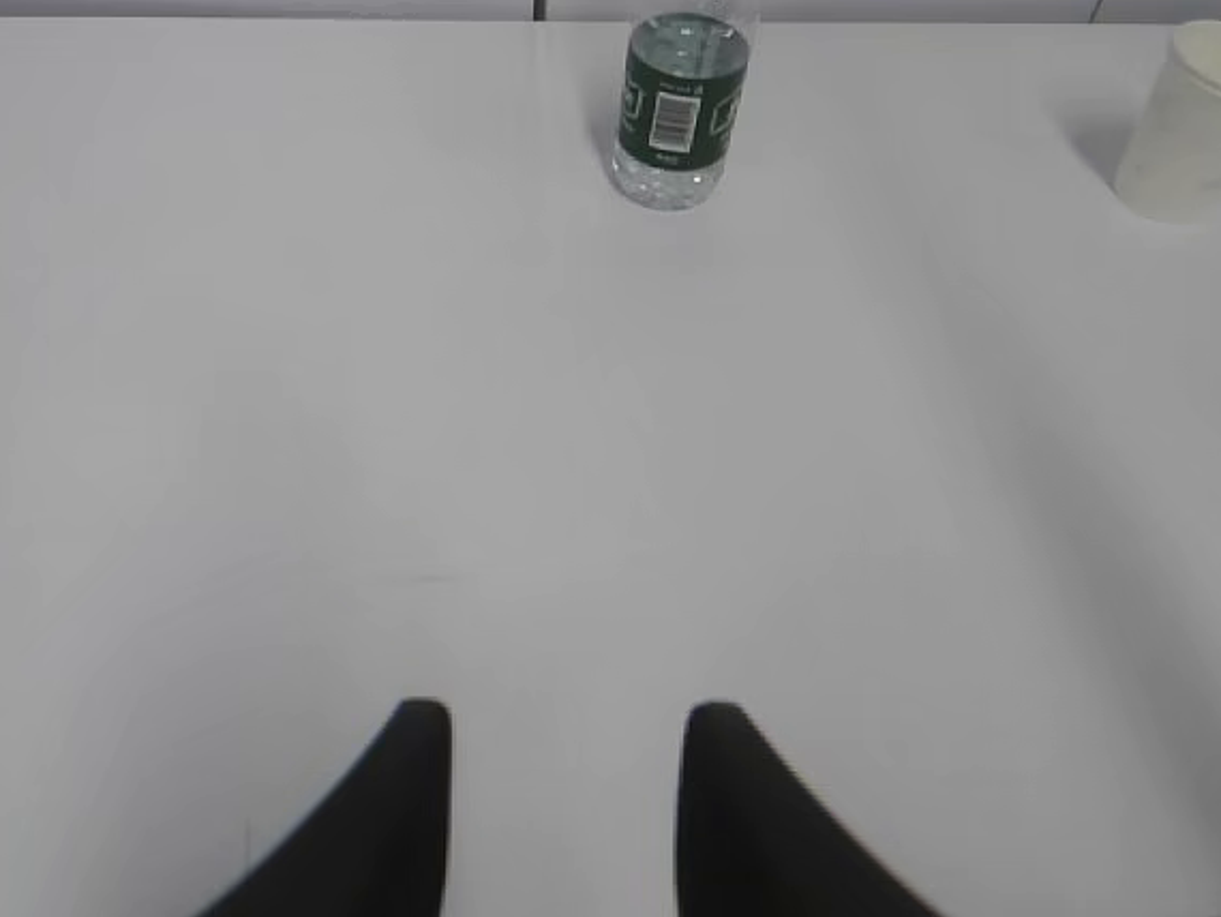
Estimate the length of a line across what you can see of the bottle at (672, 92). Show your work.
True size ≈ 5.5 cm
Opposite edges: (626, 82), (735, 107)
Size in pixels = √((735 − 626)² + (107 − 82)²) = 112 px
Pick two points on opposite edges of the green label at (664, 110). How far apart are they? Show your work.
True size ≈ 5.6 cm
Opposite edges: (624, 105), (734, 121)
Size in pixels = √((734 − 624)² + (121 − 105)²) = 111 px
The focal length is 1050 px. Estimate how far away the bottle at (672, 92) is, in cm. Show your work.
Distance = focal length × true size ÷ size in pixels = 1050 × 5.5 ÷ 112 = 51.6 cm
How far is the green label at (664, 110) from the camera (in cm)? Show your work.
Distance = focal length × true size ÷ size in pixels = 1050 × 5.6 ÷ 111 = 53.0 cm
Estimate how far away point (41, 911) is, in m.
0.307
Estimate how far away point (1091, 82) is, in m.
0.663
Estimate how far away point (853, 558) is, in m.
0.410
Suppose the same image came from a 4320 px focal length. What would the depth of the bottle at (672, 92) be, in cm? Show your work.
Distance = focal length × true size ÷ size in pixels = 4320 × 5.5 ÷ 112 = 212.1 cm
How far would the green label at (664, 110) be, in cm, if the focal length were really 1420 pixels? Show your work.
Distance = focal length × true size ÷ size in pixels = 1420 × 5.6 ÷ 111 = 71.6 cm
